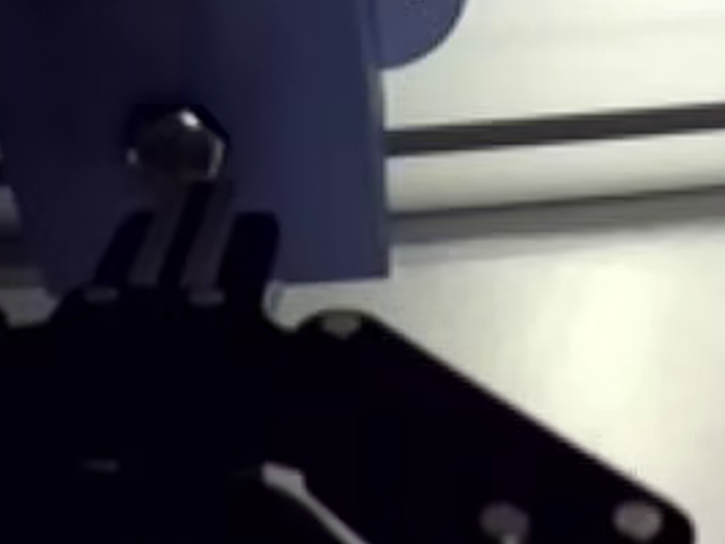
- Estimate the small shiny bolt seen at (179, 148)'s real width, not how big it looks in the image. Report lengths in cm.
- 1.6 cm.
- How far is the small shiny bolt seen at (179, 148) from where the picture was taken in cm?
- 18.7 cm.
